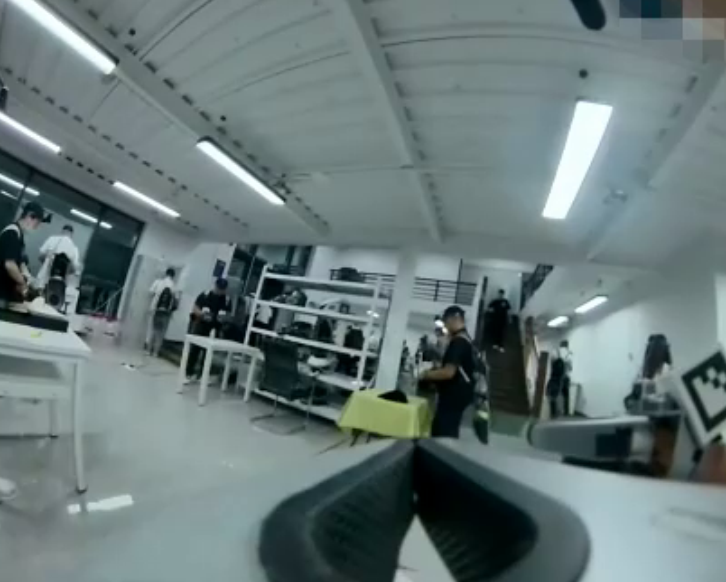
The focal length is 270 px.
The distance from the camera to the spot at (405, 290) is 3.91 m.
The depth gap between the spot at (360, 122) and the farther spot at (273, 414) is 1.02 m.
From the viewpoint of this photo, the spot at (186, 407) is 2.75 m away.
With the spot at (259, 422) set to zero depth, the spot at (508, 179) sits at -0.51 m.
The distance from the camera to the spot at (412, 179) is 2.59 m.
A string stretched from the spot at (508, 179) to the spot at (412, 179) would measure 0.98 m.
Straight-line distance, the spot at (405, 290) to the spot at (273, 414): 2.48 m.
